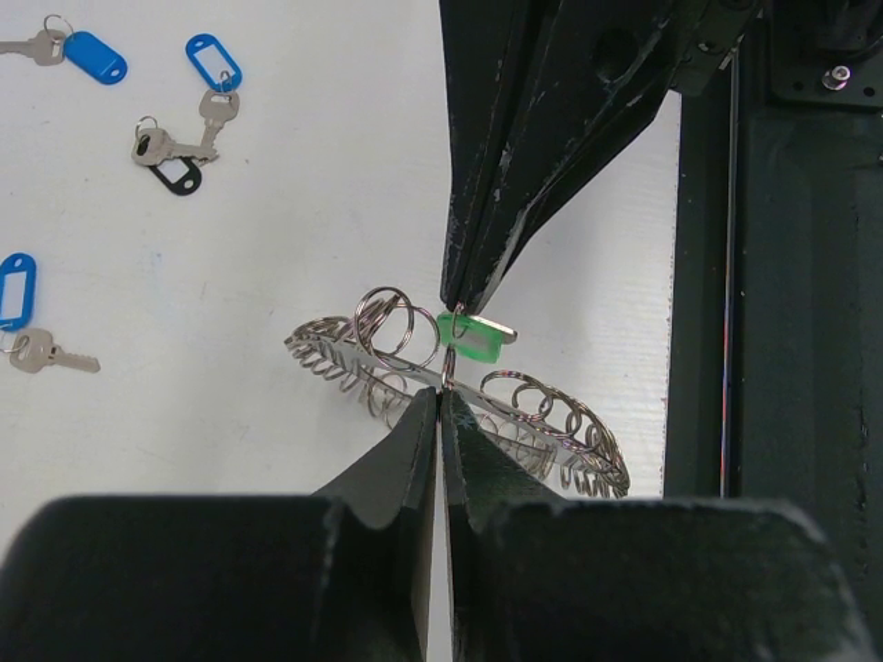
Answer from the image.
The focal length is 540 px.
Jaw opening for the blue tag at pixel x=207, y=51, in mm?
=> ~21 mm.
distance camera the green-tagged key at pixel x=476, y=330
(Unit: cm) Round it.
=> ~15 cm.
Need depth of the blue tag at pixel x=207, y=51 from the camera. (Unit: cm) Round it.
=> ~34 cm.
